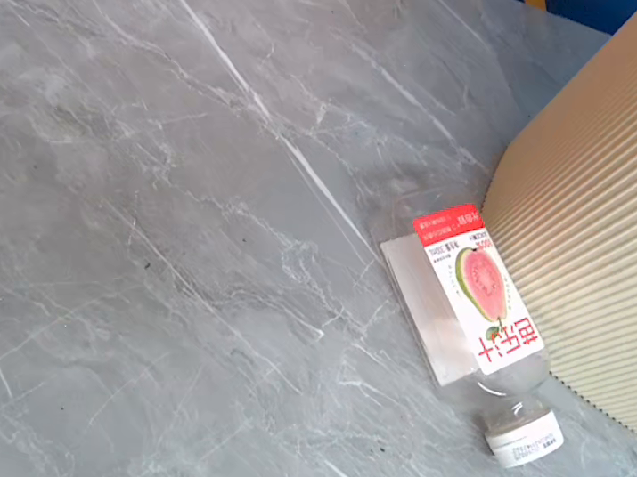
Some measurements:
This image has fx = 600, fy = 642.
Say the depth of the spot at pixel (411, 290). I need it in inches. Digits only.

15.7

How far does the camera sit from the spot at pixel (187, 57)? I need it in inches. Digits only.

16.1

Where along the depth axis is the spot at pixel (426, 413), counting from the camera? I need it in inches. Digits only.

14.7

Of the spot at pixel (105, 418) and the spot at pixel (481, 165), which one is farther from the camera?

spot at pixel (481, 165)

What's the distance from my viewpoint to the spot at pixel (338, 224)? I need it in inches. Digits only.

15.9

